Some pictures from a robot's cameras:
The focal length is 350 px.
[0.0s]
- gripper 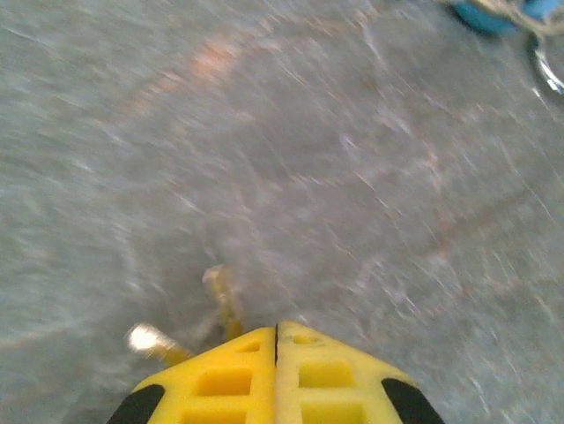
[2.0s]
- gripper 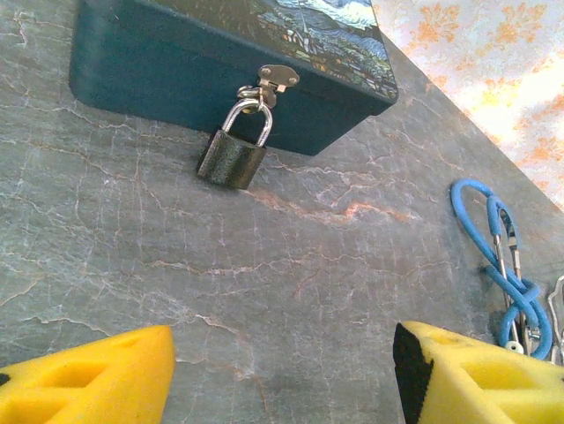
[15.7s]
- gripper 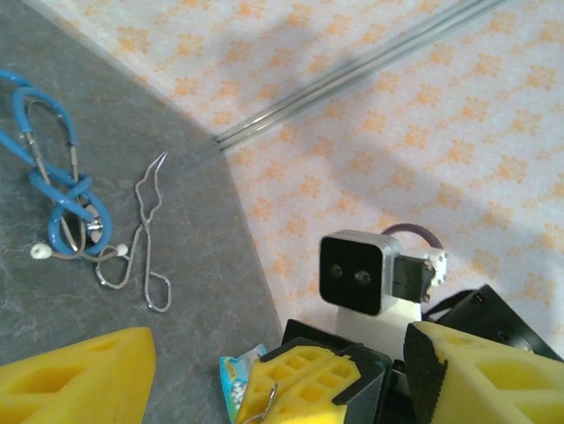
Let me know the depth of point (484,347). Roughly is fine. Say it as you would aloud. seven centimetres
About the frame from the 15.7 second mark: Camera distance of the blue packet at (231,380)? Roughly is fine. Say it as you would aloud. forty-three centimetres
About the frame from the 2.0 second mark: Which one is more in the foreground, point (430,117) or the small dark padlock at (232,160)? the small dark padlock at (232,160)
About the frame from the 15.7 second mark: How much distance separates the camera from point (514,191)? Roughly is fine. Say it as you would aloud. sixty-four centimetres
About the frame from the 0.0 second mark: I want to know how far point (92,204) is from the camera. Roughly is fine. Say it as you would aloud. nine centimetres
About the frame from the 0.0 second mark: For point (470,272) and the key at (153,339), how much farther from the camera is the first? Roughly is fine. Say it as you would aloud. three centimetres
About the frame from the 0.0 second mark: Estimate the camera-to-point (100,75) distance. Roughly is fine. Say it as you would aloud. ten centimetres
